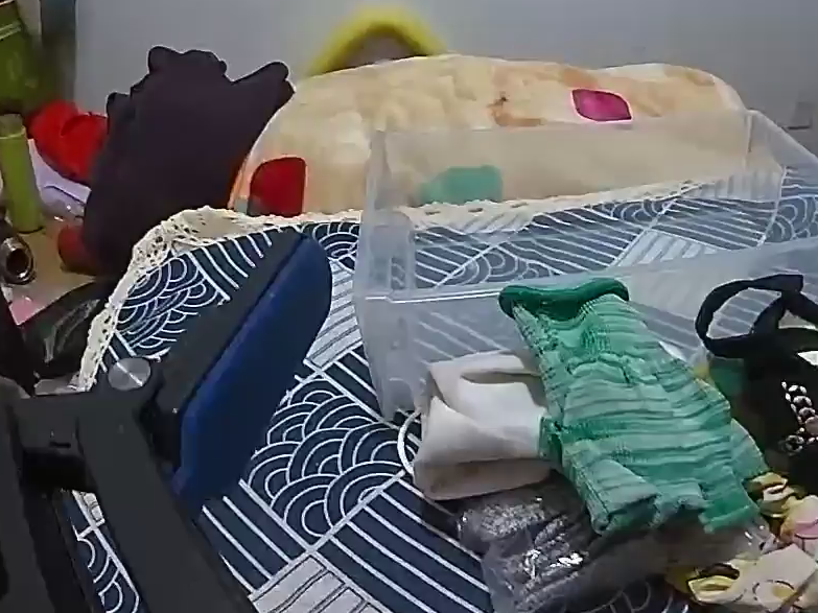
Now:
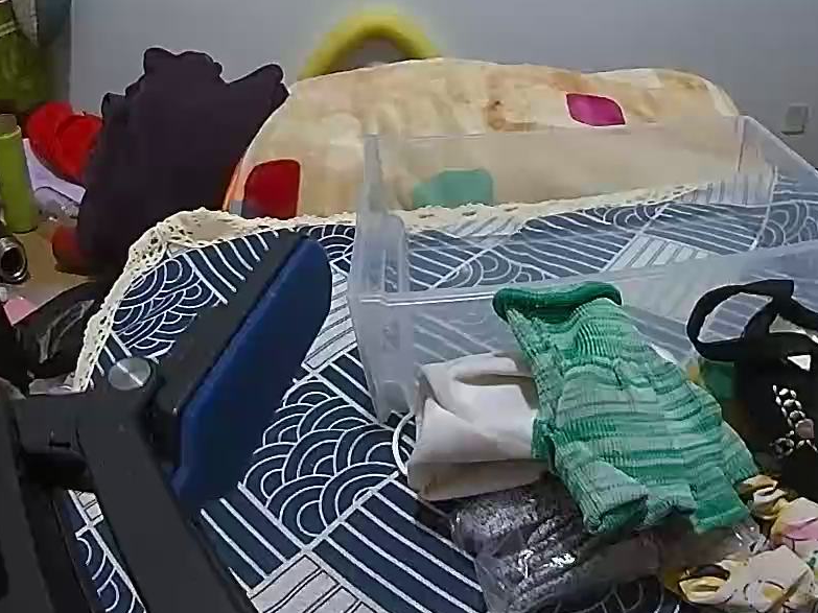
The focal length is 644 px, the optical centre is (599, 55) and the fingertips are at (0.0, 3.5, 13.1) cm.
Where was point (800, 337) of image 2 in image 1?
[810, 333]
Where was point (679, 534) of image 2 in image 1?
[688, 533]
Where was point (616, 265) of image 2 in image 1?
[624, 261]
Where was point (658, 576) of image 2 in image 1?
[666, 576]
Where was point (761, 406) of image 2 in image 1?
[770, 403]
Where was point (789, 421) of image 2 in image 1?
[799, 418]
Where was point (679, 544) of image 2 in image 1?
[688, 543]
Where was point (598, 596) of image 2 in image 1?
[606, 596]
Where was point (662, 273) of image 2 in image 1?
[671, 269]
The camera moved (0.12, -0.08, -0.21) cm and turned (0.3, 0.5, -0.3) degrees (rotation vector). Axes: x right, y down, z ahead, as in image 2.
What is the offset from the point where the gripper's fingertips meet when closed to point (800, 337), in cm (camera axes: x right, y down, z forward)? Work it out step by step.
In image 1: (810, 333)
Lens distortion: too large to triangulate
Depth by eye ≈ 22.0 cm
Right of the camera ≈ 7.7 cm
Down from the camera ≈ 10.8 cm
Offset = (right, down, depth) - fingertips = (7.7, 10.8, 22.0) - (0.0, 3.5, 13.1) = (7.7, 7.3, 8.9) cm
Between the fingers? no
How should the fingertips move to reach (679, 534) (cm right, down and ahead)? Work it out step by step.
In image 1: (688, 533)
Lens distortion: too large to triangulate
Depth by eye ≈ 17.0 cm
Right of the camera ≈ 2.7 cm
Down from the camera ≈ 16.0 cm
Offset = (right, down, depth) - fingertips = (2.7, 16.0, 17.0) - (0.0, 3.5, 13.1) = (2.7, 12.5, 3.9) cm
Between the fingers? no
